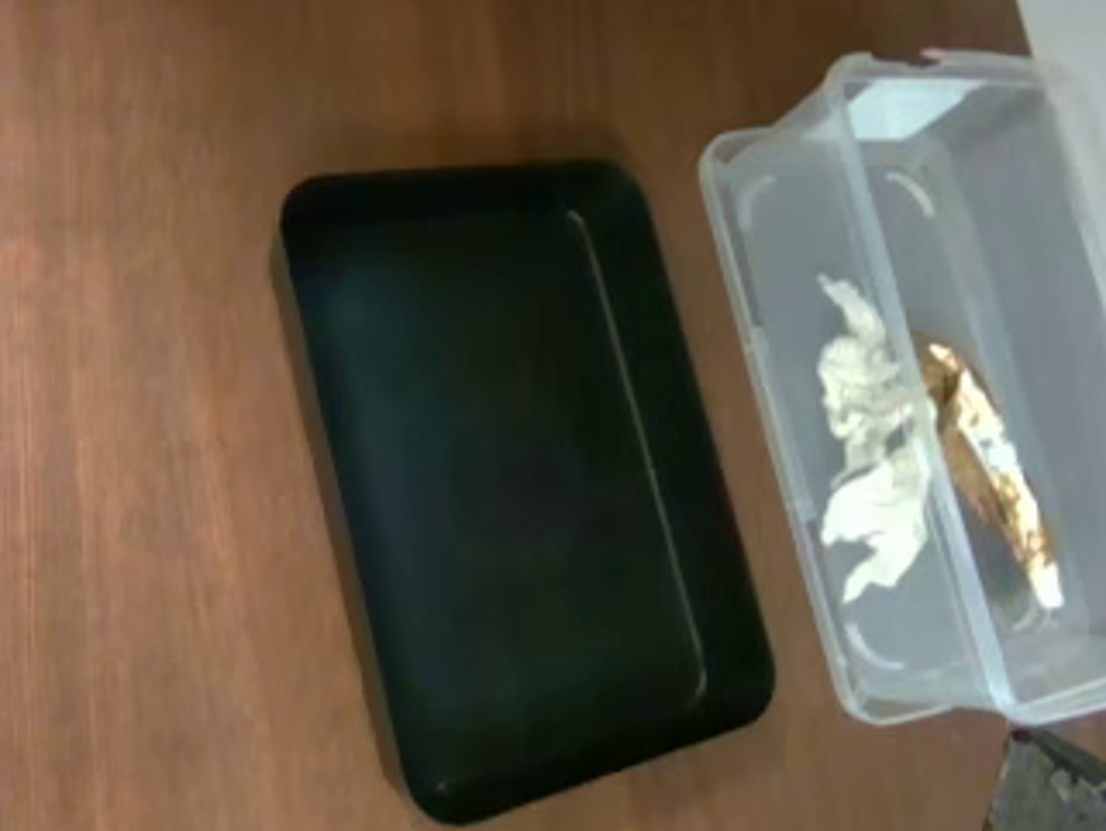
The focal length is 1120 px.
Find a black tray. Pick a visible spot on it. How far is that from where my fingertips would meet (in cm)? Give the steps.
Where the fingertips would meet: at (448, 799), depth ≈ 9.5 cm
Black tray: at (559, 622), depth ≈ 50.7 cm
Ahead = object depth - fingertip depth = 50.7 - 9.5 = 41.2 cm
Right of the fingertips ≈ 4.6 cm
Down from the fingertips ≈ 6.5 cm
Total distance = sqrt(ahead^2 + right^2 + down^2) = sqrt(41.2^2 + 4.6^2 + 6.5^2) = 42.0 cm
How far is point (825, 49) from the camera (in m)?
0.675
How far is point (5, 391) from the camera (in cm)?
43.3
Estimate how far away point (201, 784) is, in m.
0.429
